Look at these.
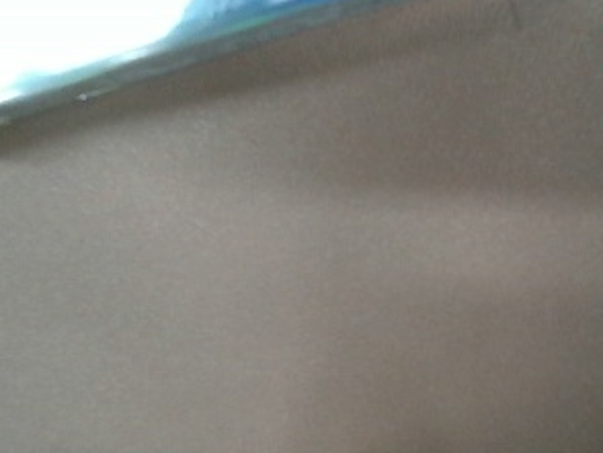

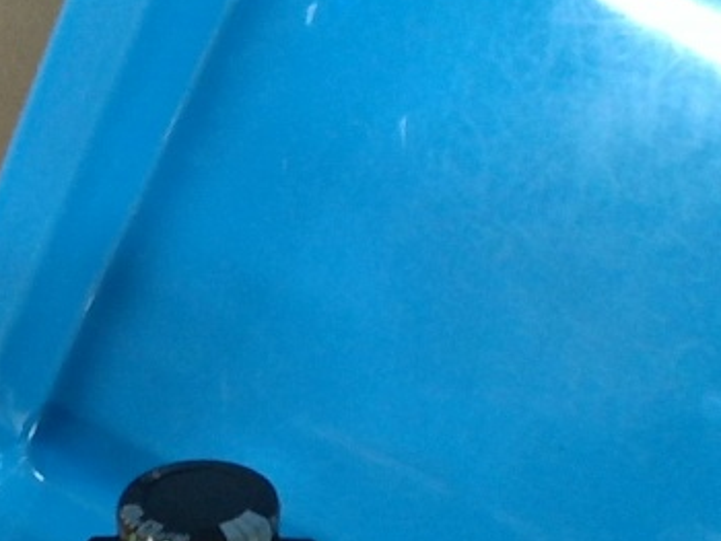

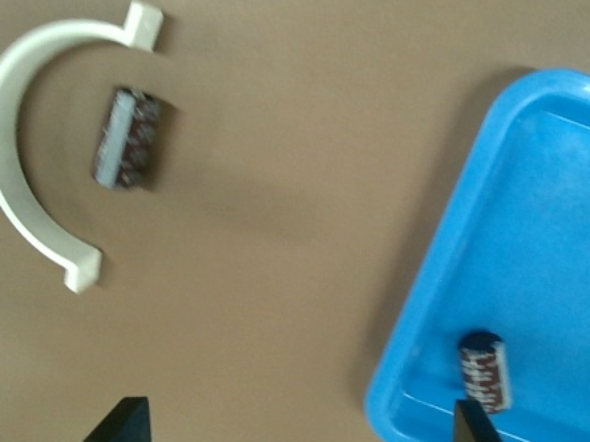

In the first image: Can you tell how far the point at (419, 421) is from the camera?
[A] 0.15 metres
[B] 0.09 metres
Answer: [A] 0.15 metres
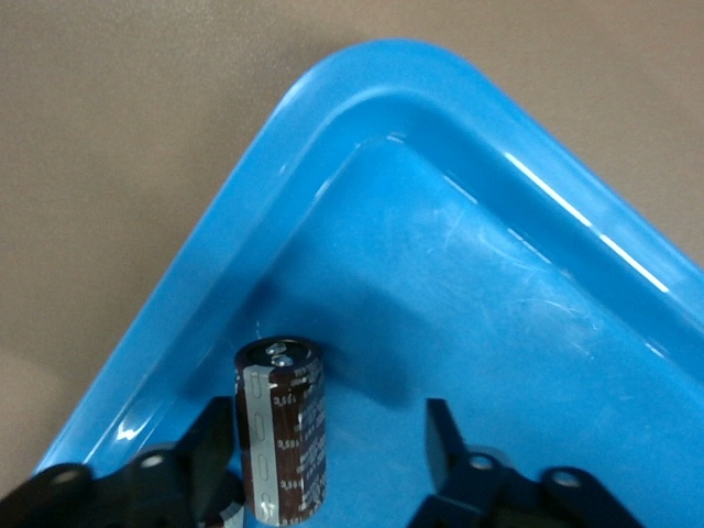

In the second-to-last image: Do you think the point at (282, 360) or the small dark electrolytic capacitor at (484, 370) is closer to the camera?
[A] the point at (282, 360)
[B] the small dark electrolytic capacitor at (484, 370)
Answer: [B] the small dark electrolytic capacitor at (484, 370)
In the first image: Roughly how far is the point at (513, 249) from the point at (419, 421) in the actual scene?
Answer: 0.04 metres
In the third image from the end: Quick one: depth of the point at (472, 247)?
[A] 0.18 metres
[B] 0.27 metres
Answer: [A] 0.18 metres
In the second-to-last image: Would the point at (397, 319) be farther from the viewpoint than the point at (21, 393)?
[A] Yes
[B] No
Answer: [B] No
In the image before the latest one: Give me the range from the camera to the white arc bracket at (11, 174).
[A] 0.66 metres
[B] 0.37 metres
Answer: [B] 0.37 metres
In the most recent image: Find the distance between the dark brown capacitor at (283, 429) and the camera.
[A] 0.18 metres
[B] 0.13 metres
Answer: [B] 0.13 metres
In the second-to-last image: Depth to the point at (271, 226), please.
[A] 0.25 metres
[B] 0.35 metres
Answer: [B] 0.35 metres
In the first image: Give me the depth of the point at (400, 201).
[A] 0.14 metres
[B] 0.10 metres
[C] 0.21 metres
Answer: [A] 0.14 metres
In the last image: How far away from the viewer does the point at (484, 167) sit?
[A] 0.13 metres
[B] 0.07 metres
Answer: [A] 0.13 metres
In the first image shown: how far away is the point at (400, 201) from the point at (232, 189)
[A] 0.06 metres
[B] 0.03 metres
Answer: [B] 0.03 metres
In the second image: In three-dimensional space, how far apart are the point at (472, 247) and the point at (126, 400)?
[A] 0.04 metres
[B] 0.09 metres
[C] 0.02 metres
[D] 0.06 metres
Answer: [B] 0.09 metres
